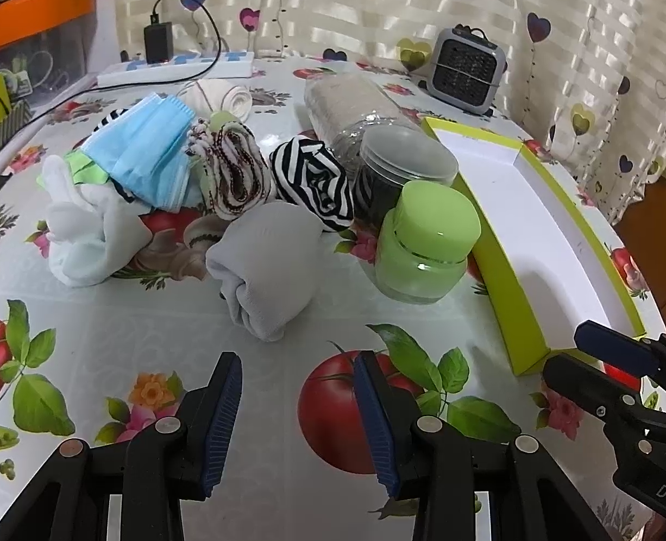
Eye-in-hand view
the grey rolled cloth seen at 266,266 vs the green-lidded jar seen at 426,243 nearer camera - The grey rolled cloth.
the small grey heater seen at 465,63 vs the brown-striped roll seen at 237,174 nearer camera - The brown-striped roll.
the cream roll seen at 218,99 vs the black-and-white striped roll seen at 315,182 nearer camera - The black-and-white striped roll.
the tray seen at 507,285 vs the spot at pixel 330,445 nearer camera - The spot at pixel 330,445.
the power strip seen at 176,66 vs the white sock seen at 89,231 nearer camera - The white sock.
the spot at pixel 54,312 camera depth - 6.0 in.
